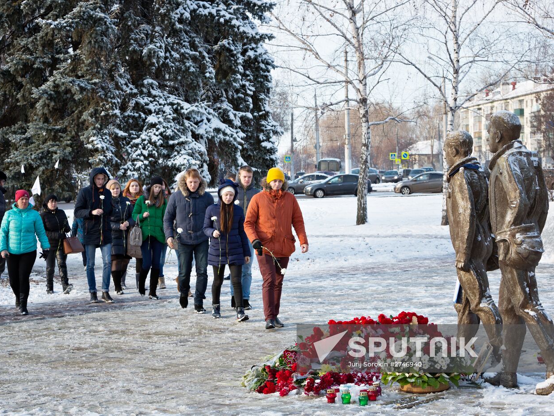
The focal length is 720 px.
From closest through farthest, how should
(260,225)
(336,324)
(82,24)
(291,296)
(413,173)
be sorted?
(336,324) → (260,225) → (291,296) → (82,24) → (413,173)

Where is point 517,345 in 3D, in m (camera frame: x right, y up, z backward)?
(1.79, -1.02, -5.38)

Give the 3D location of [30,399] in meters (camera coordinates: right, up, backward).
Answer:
(-1.93, -1.50, -5.64)

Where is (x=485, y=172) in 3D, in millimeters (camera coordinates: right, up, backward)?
(1720, 290, -5940)

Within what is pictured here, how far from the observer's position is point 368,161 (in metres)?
23.3

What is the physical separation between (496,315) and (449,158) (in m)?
1.30

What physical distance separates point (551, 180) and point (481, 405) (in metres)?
20.2

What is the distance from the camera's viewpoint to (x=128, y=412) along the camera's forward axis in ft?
17.0

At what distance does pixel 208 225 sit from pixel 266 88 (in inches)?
519

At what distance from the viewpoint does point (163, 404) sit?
17.7ft

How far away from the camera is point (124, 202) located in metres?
11.6

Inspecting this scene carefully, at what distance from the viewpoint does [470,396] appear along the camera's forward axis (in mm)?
5279

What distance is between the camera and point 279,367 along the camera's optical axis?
5.87 m

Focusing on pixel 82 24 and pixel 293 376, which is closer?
pixel 293 376

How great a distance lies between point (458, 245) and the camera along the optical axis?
563cm

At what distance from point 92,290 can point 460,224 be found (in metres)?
6.87

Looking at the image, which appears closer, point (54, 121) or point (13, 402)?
point (13, 402)

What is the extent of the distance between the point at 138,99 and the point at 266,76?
4.26 metres

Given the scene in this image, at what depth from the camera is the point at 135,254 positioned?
11.4 m

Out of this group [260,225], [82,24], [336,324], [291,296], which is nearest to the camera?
[336,324]

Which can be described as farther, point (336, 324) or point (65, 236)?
point (65, 236)

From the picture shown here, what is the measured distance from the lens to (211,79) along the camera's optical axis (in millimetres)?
20150

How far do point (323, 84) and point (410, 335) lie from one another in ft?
55.1
